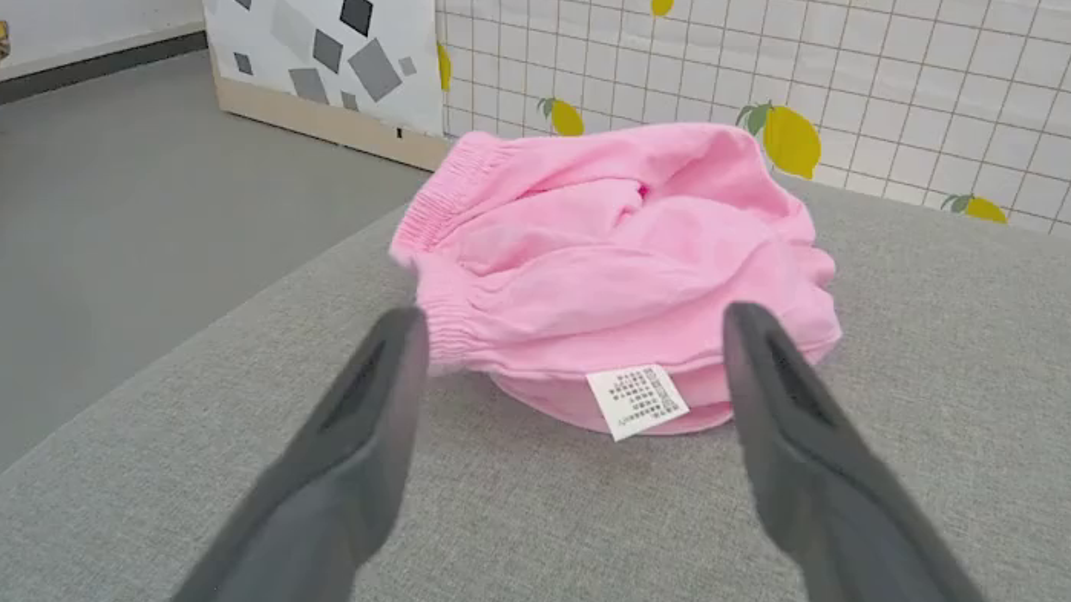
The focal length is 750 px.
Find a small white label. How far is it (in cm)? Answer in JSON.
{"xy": [636, 392], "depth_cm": 25.2}
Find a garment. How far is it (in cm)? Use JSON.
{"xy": [582, 244], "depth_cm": 27.4}
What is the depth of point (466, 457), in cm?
28.2
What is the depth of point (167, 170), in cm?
136.1
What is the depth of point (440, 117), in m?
1.255
